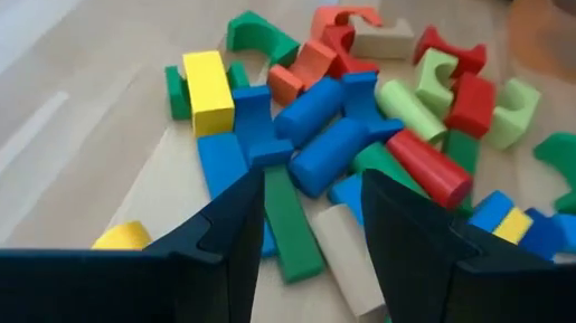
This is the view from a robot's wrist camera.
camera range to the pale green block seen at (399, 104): 29.6 centimetres
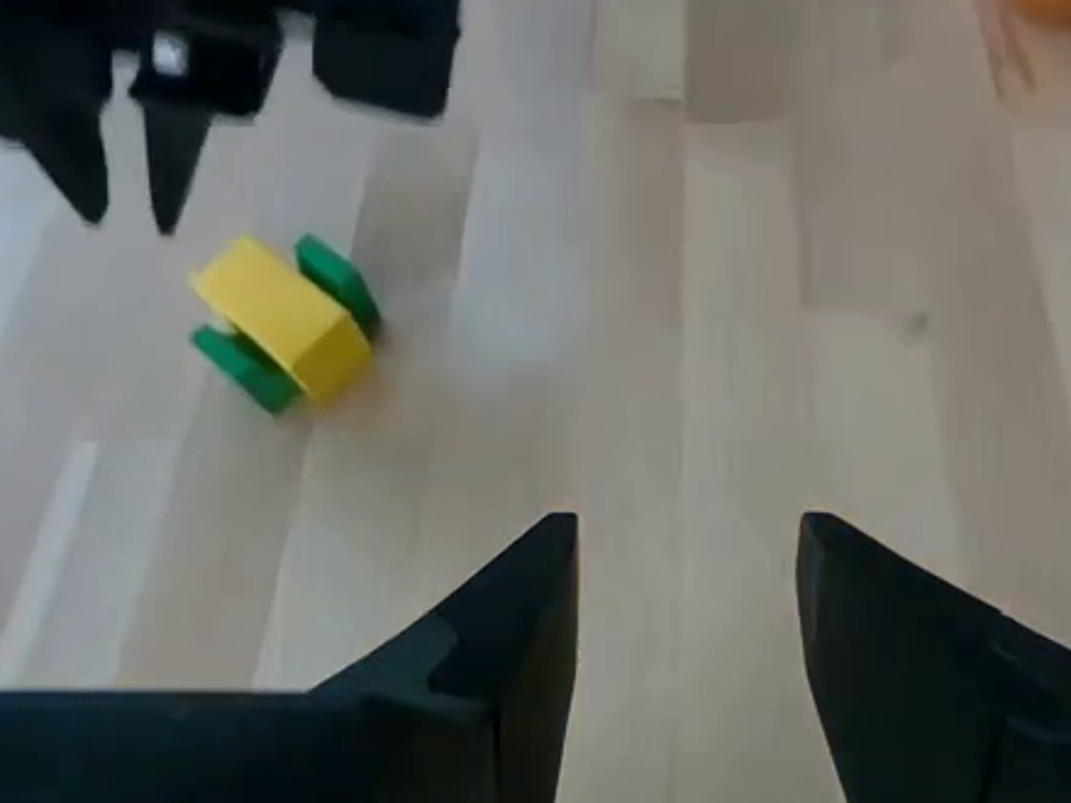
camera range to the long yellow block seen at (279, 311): 28.7 centimetres
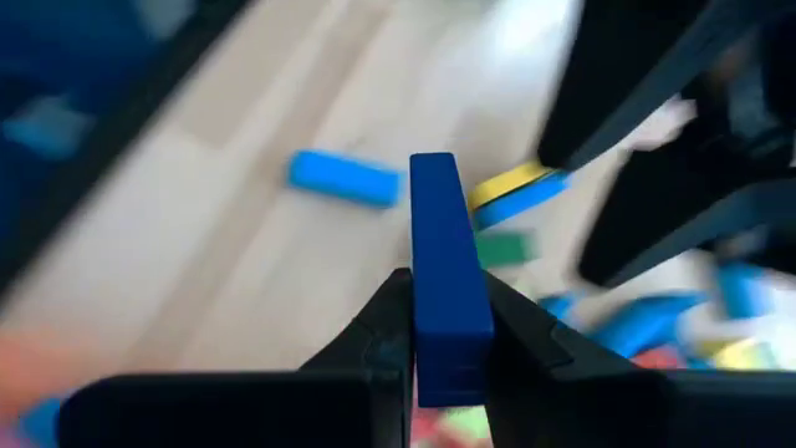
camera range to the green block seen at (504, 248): 29.8 centimetres
